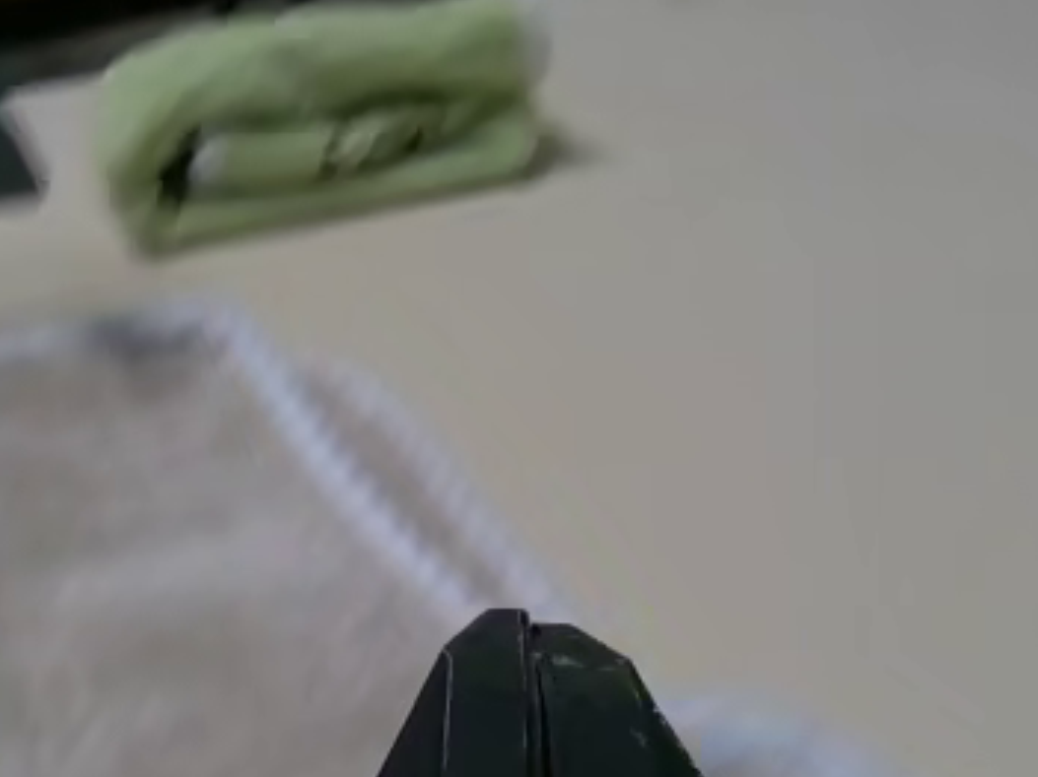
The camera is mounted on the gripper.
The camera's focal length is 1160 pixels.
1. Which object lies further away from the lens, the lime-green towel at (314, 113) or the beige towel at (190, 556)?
the lime-green towel
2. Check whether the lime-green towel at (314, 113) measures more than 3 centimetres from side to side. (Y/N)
Y
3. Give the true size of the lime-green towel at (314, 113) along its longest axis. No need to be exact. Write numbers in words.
seventeen centimetres
